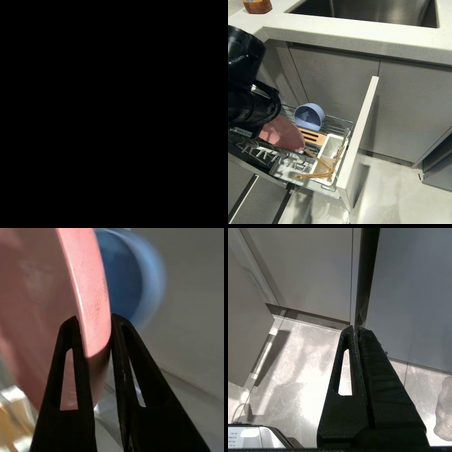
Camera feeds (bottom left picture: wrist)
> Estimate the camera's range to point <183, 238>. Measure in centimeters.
40.7 centimeters or so.
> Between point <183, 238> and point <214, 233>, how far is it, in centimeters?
It comes to 4.9 centimeters.
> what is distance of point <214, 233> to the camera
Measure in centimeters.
Depth: 36.8 centimeters.
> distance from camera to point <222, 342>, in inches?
16.2 inches.
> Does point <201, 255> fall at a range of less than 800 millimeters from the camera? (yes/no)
Yes.
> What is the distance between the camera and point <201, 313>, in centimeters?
I'd estimate 42.4 centimeters.
